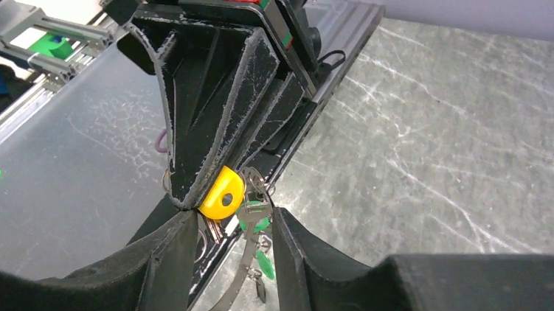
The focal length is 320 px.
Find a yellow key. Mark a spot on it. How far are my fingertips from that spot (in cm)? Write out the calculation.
Where the fingertips would meet: pixel (234, 215), depth ≈ 14.9 cm
Yellow key: pixel (222, 202), depth ≈ 13.7 cm
Forward = object depth − fingertip depth = 13.7 − 14.9 = -1.2 cm
Right of the fingertips ≈ -0.5 cm
Down from the fingertips ≈ -0.7 cm
Straight-line distance = √(forward² + right² + down²) = √((-1.2)² + (-0.5)² + (-0.7)²) = 1.5 cm
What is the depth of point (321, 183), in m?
0.422
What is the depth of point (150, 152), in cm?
51.0
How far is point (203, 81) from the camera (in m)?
0.147
